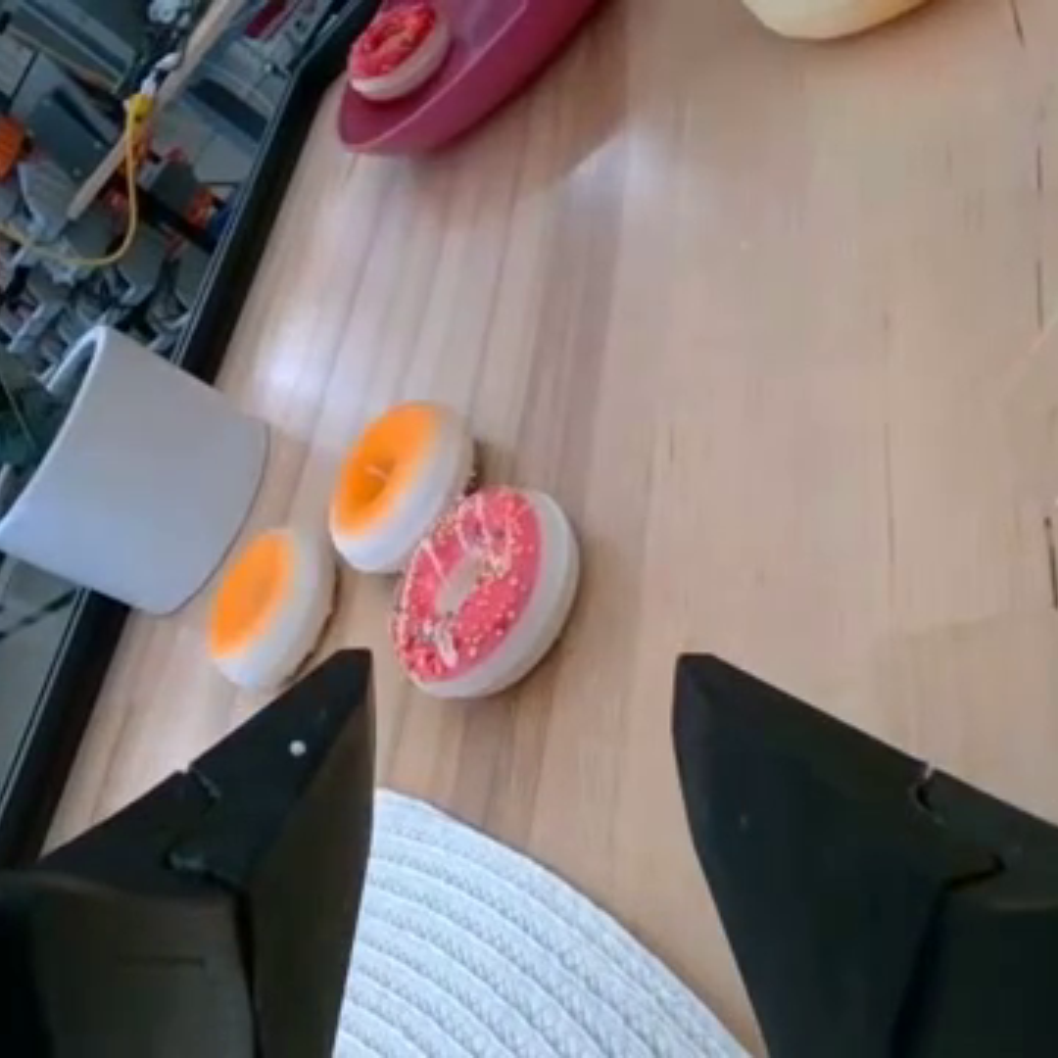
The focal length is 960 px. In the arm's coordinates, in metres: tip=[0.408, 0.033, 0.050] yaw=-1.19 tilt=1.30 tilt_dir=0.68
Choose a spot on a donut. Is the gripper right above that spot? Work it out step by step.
Donut: pixel (489, 583)
Where the gripper would land: (796, 870)
Error right in the picture ≈ -0.038 m
Error up in the picture ≈ 0.071 m
Picture right, in the arm's axes = (cos(yaw), sin(yaw)) = (cos(-1.19), sin(-1.19)) = (0.372, -0.928)
Picture up, in the arm's axes = (-sin(yaw), cos(yaw)) = (0.928, 0.372)
Move = error right × picture right + error up × picture up = -0.038 × (0.372, -0.928) + 0.071 × (0.928, 0.372) = (0.052, 0.062) m
Goal = tip + move = (0.408, 0.033) + (0.052, 0.062) = (0.460, 0.095) m
Distance to move = √(0.052² + 0.062²) = 0.081 m
Lined up (within 0.02 m)? 0.081 ≥ 0.02, so no
